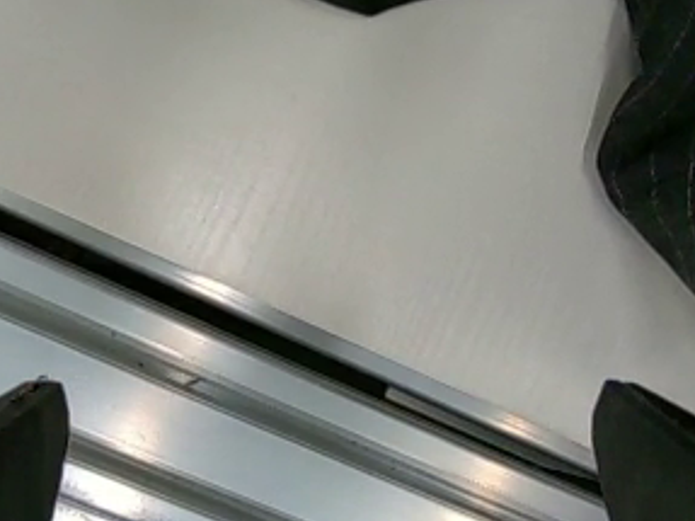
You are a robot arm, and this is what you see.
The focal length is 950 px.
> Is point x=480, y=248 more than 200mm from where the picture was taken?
Yep.
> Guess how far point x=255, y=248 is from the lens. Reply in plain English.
Somewhere near 276mm.
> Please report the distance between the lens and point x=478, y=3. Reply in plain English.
Its depth is about 289mm.
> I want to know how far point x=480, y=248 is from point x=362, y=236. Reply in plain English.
roughly 37mm
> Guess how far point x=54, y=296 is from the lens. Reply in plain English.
Around 265mm.
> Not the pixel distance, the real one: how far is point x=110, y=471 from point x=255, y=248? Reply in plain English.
Close to 76mm.
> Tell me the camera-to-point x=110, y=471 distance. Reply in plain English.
Somewhere near 269mm.
